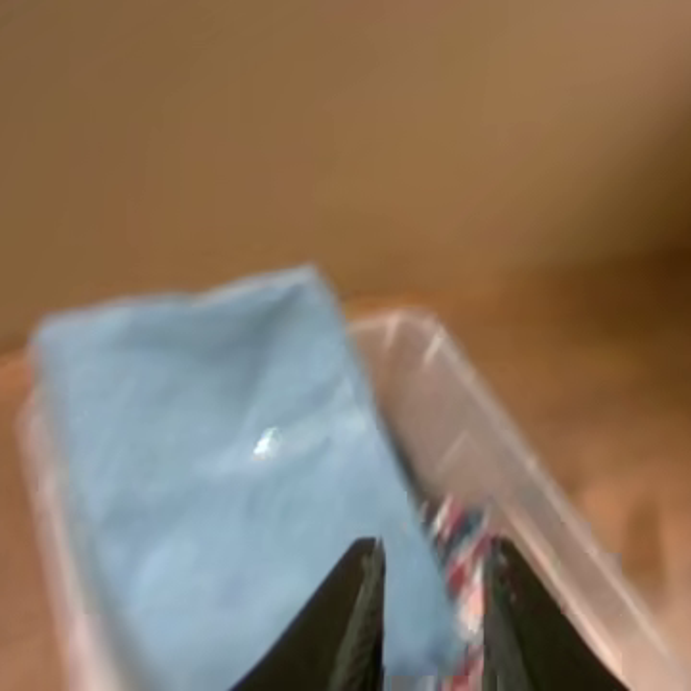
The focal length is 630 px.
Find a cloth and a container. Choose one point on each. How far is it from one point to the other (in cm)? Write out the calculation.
Cloth: at (231, 463), depth ~ 35.4 cm
Container: at (469, 457), depth ~ 45.6 cm
Offset across the image ~ 14.1 cm
Depth offset = 45.6 - 35.4 = 10.2 cm
Straight-line distance = sqrt(offset across the image**2 + depth offset**2) = sqrt(14.1**2 + 10.2**2) = 17.4 cm
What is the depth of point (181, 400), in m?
0.347
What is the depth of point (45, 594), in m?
0.397
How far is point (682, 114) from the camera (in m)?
0.711
